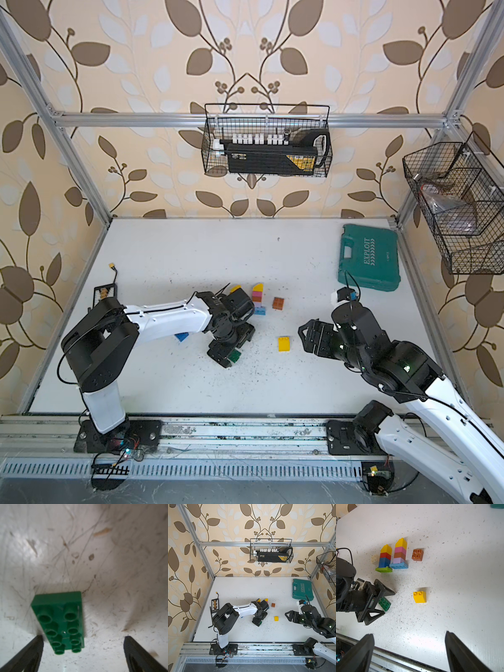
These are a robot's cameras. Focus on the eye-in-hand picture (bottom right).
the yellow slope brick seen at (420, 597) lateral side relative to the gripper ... right
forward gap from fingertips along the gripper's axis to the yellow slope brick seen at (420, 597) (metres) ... 0.174
